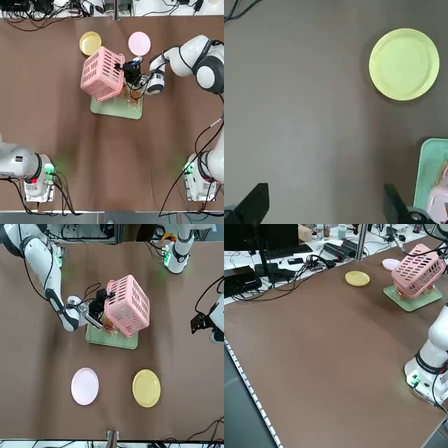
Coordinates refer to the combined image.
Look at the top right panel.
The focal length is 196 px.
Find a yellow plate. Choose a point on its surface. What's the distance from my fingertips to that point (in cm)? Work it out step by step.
Where the fingertips would meet: pixel (327, 187), depth ≈ 15.6 cm
Yellow plate: pixel (405, 64), depth ≈ 52.9 cm
Ahead = object depth - fingertip depth = 52.9 - 15.6 = 37.3 cm
Right of the fingertips ≈ 19.1 cm
Down from the fingertips ≈ -21.2 cm
Distance = sqrt(ahead^2 + right^2 + down^2) = sqrt(37.3^2 + 19.1^2 + (-21.2)^2) = 47.0 cm
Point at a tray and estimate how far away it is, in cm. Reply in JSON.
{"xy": [428, 165], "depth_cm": 56.3}
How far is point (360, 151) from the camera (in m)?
0.566
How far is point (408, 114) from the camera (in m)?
0.550
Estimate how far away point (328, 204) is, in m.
0.588
